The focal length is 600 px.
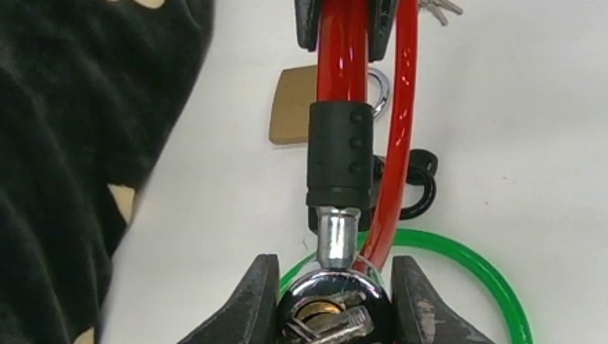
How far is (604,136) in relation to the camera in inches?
14.43

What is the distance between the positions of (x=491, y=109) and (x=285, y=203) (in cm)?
17.1

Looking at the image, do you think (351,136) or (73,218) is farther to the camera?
(73,218)

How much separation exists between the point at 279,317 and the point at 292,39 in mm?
449

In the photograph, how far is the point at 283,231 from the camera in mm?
460

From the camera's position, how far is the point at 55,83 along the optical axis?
48.1 cm

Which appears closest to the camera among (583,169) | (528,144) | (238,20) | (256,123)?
(583,169)

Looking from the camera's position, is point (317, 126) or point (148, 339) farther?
point (148, 339)

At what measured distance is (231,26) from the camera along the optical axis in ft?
1.932

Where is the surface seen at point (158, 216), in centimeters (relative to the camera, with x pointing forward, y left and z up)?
(53.3, 12.6, -3.9)

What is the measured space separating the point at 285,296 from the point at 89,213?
420 mm

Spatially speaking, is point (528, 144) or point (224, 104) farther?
point (224, 104)

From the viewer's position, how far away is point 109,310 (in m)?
0.516

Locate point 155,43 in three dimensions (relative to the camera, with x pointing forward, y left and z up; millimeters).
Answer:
(540, 129, 113)

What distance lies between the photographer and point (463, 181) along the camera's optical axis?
403 mm

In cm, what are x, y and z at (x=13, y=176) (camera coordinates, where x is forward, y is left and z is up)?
(45.1, 21.1, -0.3)

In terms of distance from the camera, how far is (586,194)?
35.8 cm

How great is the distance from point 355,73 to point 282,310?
2.27 inches

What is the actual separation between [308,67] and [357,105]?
1.210ft

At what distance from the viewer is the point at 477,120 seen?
41.6 centimetres

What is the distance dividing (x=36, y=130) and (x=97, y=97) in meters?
0.060

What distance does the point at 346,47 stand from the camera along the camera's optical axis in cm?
14.1

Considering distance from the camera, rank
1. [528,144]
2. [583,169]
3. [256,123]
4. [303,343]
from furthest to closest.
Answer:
[256,123] > [528,144] > [583,169] > [303,343]
